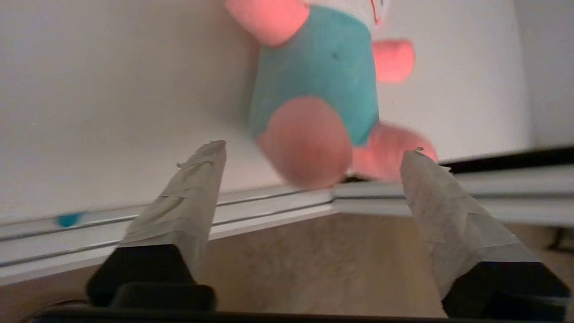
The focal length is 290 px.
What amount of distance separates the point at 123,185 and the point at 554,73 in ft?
1.782

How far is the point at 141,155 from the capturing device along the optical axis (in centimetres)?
17.5

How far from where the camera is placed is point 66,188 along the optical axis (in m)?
0.163

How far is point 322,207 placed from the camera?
0.824 meters

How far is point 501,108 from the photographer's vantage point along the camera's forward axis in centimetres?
41.7

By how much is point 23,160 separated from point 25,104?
0.094ft

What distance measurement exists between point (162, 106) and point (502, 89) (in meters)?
0.473

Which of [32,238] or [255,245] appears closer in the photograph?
[32,238]

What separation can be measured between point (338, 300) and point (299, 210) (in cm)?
33.5

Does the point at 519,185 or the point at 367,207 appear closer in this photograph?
the point at 519,185

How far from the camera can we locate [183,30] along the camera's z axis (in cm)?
19.8

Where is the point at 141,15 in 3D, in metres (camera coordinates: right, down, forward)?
(-0.091, -0.094, 0.185)

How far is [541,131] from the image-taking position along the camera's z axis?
41.9 cm

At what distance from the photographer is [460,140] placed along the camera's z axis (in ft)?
1.154

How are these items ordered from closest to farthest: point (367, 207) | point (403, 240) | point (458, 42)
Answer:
1. point (458, 42)
2. point (367, 207)
3. point (403, 240)

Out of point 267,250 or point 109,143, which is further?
point 267,250

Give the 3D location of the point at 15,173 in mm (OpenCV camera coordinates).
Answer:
(-142, 5, 153)

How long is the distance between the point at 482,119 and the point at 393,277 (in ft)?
2.646

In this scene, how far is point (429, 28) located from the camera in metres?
0.356

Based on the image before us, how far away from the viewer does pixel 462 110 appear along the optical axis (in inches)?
14.30

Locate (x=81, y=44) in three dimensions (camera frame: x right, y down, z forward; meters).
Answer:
(-0.116, -0.068, 0.167)

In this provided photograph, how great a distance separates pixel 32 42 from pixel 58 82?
0.90 inches

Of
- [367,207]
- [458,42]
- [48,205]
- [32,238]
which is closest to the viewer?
[48,205]
